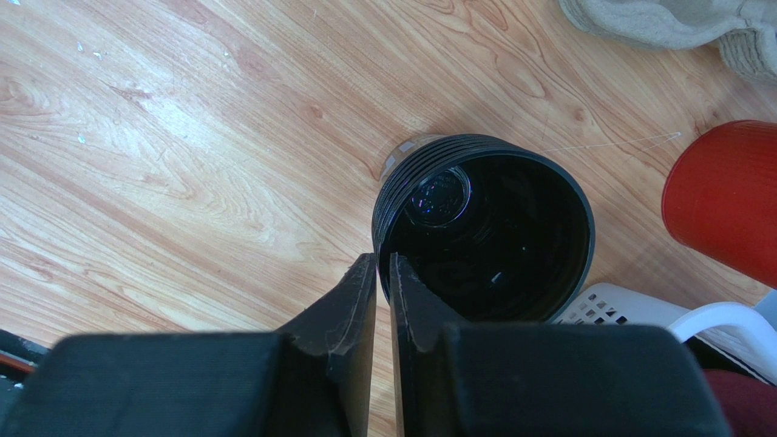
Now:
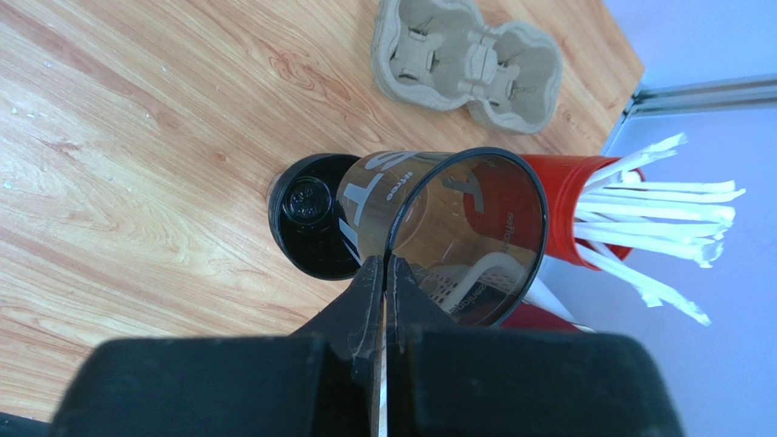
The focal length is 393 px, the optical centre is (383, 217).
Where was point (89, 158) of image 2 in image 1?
[161, 109]
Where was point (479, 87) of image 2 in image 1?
[756, 3]
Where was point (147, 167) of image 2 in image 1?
[226, 123]
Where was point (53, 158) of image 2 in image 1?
[124, 108]
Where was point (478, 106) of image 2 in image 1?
[747, 39]
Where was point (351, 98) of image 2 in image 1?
[509, 26]
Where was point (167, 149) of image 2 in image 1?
[249, 100]
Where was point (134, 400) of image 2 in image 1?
on the gripper
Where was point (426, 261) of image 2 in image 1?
hidden
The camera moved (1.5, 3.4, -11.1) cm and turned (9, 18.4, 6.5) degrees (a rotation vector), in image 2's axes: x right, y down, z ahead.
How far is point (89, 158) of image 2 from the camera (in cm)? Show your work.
In image 1: (161, 109)
Lens distortion: small
Without the rotation = (161, 109) rotated by (-9, -18.4, -6.5) degrees = (-51, 192)
Shift in x = -51 - 89 = -140 px
Pixels from centre = -51 - 383 = -434 px
Depth = (focal length * move right - pixels from centre * move ahead) / shift = (393 * 1.5 - (-434) * (-11.1)) / (-140) = (589.5 - 4817.4) / (-140) = -4227.9 / (-140) = 30.2 cm
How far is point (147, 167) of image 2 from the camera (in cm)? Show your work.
In image 1: (226, 123)
Lens distortion: small
Without the rotation = (226, 123) rotated by (-9, -18.4, -6.5) degrees = (49, 203)
Shift in x = 49 - 147 = -98 px
Pixels from centre = 49 - 383 = -334 px
Depth = (focal length * move right - pixels from centre * move ahead) / shift = (393 * 1.5 - (-334) * (-11.1)) / (-98) = (589.5 - 3707.4) / (-98) = -3117.9 / (-98) = 31.8 cm
